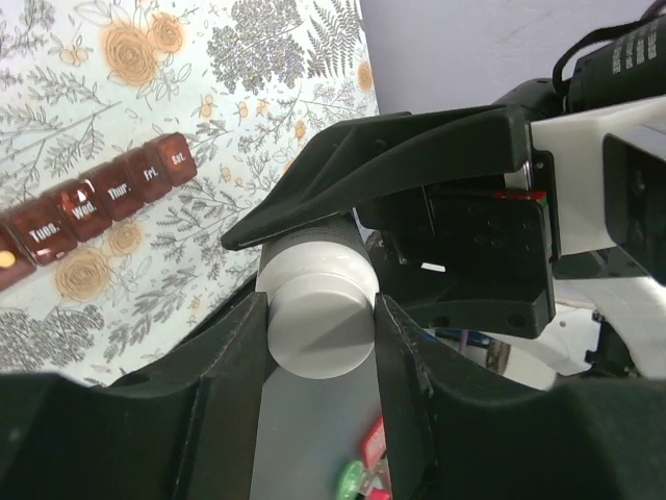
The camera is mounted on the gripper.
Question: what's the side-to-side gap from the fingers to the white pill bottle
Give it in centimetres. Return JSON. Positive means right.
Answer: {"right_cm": -0.1}

